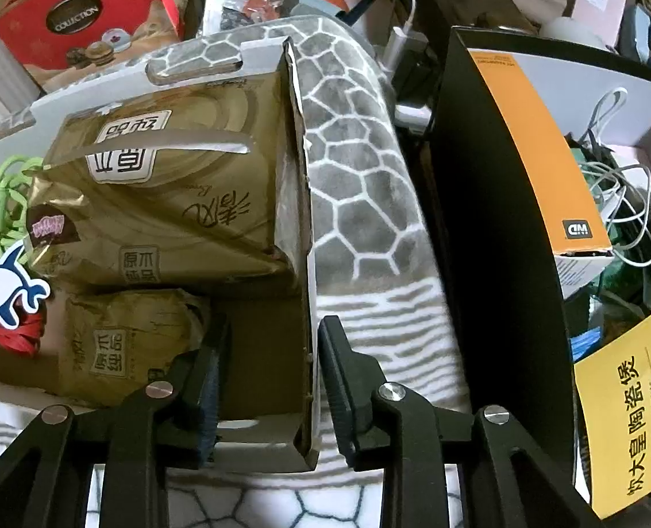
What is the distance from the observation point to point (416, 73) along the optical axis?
39.9cm

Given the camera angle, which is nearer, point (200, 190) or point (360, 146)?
point (200, 190)

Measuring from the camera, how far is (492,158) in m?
0.15

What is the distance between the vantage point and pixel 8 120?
0.510 feet

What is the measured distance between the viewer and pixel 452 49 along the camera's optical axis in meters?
0.17

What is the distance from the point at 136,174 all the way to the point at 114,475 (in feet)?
0.36

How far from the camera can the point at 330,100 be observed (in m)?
0.21

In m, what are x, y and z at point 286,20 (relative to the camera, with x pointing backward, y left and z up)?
(-0.252, 0.027, 0.208)

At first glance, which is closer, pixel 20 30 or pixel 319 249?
pixel 319 249

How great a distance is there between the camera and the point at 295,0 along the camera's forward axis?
48.5 centimetres

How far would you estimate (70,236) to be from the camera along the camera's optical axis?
0.13 m

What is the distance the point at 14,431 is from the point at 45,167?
163 mm

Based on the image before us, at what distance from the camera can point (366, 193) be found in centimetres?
18.6

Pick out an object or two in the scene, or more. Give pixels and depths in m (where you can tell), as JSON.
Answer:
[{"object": "shark sticker", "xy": [2, 287], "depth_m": 0.132}, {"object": "red cord", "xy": [4, 333]}, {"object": "cardboard box", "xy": [303, 218], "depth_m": 0.124}]

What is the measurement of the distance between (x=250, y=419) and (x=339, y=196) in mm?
119

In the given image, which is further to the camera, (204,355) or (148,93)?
(148,93)

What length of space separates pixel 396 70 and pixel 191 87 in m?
0.38

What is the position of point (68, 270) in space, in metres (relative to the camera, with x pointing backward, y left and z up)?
(-0.132, 0.117, -0.005)
